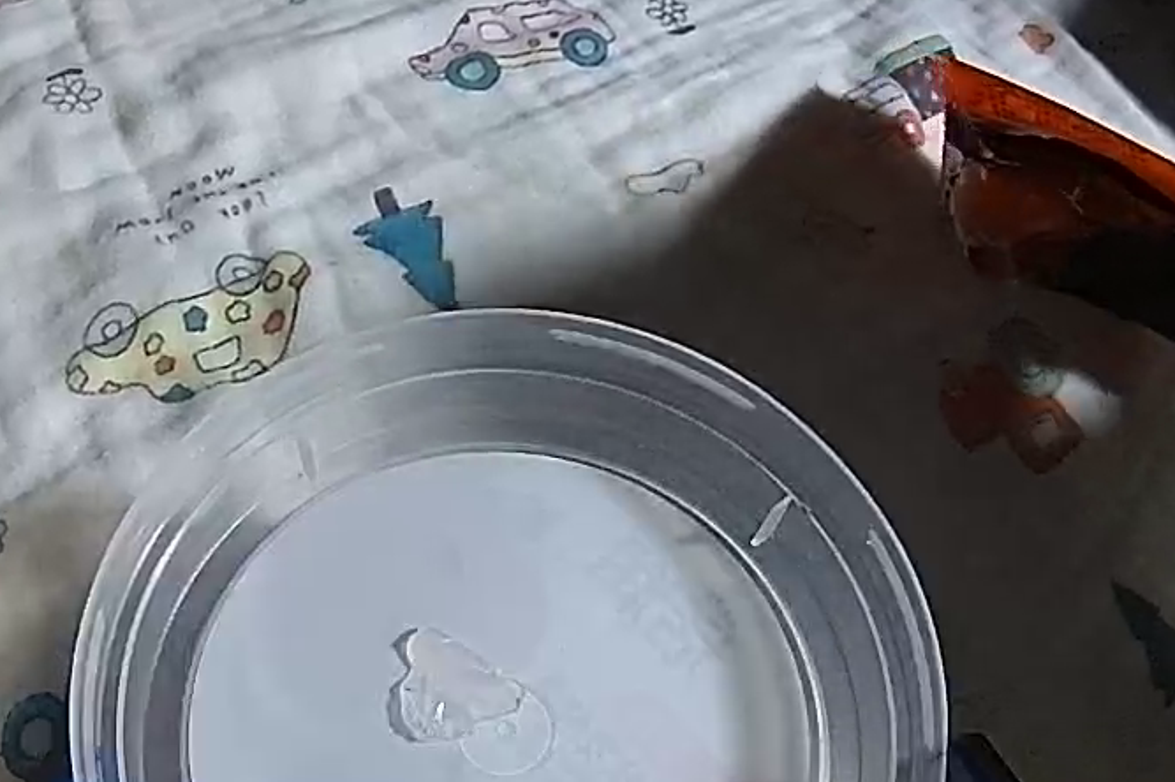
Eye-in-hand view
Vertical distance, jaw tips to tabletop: 4 centimetres.
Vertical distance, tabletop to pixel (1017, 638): 0 centimetres.
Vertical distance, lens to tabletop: 16 centimetres.
